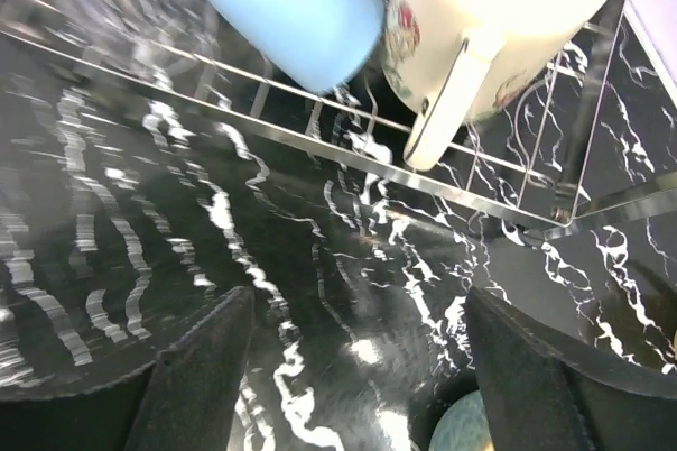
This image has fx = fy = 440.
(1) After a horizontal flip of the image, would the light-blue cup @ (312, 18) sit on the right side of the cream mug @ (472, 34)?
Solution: yes
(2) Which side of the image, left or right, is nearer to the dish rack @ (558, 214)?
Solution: right
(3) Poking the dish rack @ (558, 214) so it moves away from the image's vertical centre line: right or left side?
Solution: left
